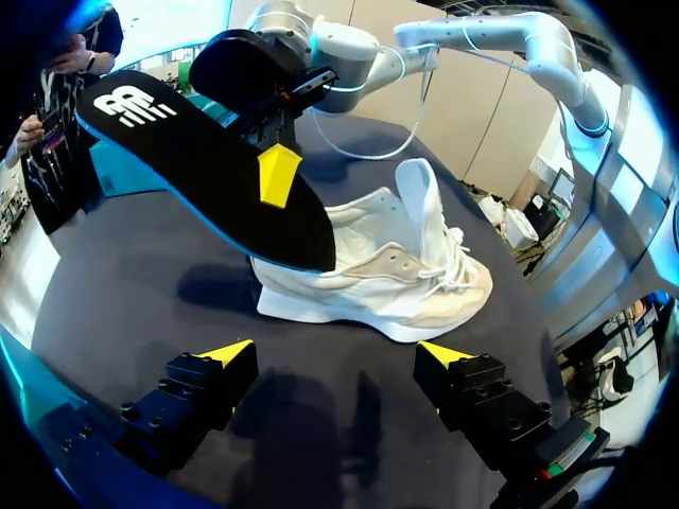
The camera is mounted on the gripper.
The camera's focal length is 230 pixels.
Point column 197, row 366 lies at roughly 0.061m from the camera.
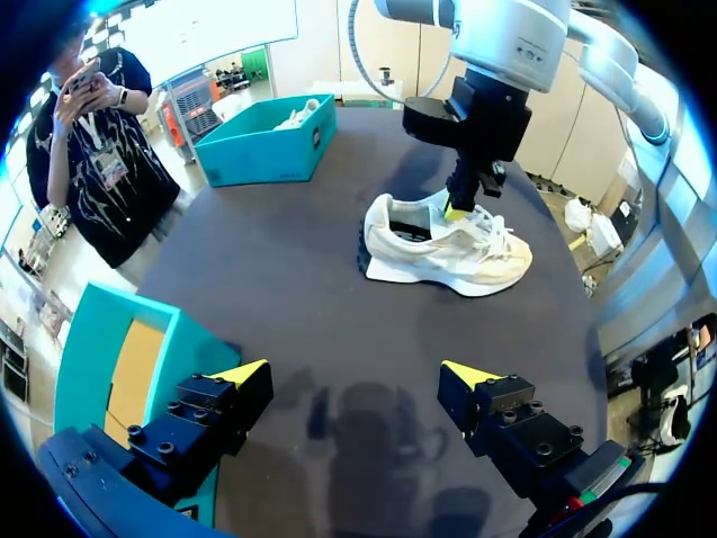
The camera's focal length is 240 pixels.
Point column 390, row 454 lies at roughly 0.217m from the camera.
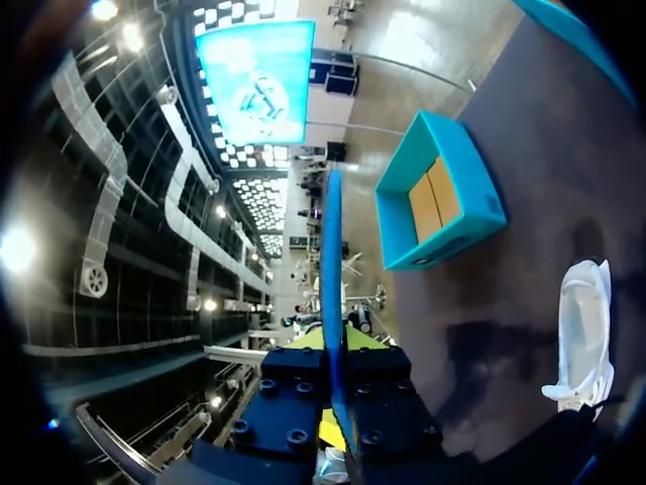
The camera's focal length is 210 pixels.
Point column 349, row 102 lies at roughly 4.516m from the camera.
